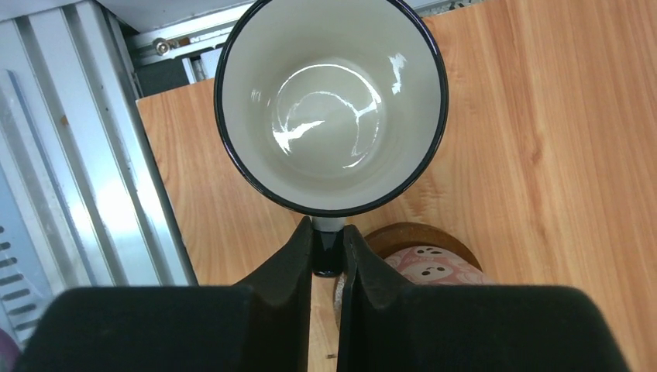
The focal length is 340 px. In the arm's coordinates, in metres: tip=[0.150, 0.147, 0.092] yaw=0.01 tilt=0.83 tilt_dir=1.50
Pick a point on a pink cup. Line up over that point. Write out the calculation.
Pink cup: pixel (431, 265)
Spot straight below the gripper: (332, 231)
Offset right in the image ≈ 0.057 m
Offset up in the image ≈ -0.024 m
Image right, in the arm's axes = (cos(yaw), sin(yaw)) = (cos(0.01), sin(0.01)) = (1.000, 0.010)
Image up, in the arm's axes = (-sin(yaw), cos(yaw)) = (-0.010, 1.000)
Move = offset right × image right + offset up × image up = 0.057 × (1.000, 0.010) + (-0.024) × (-0.010, 1.000) = (0.057, -0.023) m
New position = tip + move = (0.150, 0.147) + (0.057, -0.023) = (0.207, 0.124) m
Length of the move = √(0.057² + (-0.023)²) = 0.061 m
Already lined up (within 0.02 m)? 0.061 ≥ 0.02, so no
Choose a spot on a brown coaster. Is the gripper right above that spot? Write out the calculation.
Brown coaster: pixel (402, 233)
Spot straight below the gripper: (332, 231)
Offset right in the image ≈ 0.053 m
Offset up in the image ≈ -0.015 m
Image right, in the arm's axes = (cos(yaw), sin(yaw)) = (cos(0.01), sin(0.01)) = (1.000, 0.010)
Image up, in the arm's axes = (-sin(yaw), cos(yaw)) = (-0.010, 1.000)
Move = offset right × image right + offset up × image up = 0.053 × (1.000, 0.010) + (-0.015) × (-0.010, 1.000) = (0.053, -0.014) m
New position = tip + move = (0.150, 0.147) + (0.053, -0.014) = (0.203, 0.133) m
Length of the move = √(0.053² + (-0.014)²) = 0.055 m
Lined up (within 0.02 m)? 0.055 ≥ 0.02, so no
